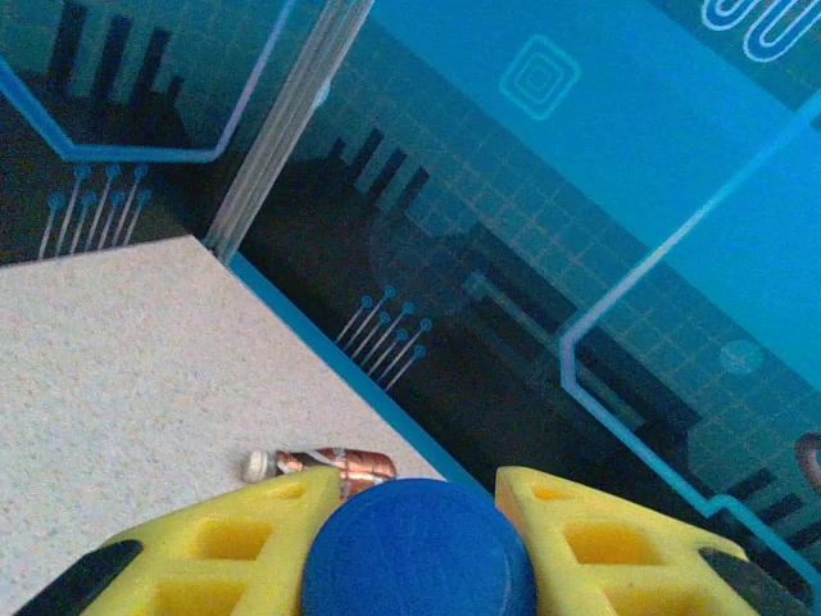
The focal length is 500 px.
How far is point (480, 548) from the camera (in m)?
0.068
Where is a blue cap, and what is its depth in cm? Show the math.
Position in the image: (414, 546)
Edges: (312, 547), (524, 547)
Size in pixels = 524 - 312 = 212 px
True size ≈ 2.9 cm
Distance from the camera = focal length * true size / size in pixels = 500 * 2.9 / 212 = 6.8 cm
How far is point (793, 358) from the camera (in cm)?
55.9
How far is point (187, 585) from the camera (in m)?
0.058
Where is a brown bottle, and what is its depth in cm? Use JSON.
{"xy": [363, 469], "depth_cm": 55.1}
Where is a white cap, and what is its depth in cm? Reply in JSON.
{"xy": [254, 465], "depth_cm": 51.0}
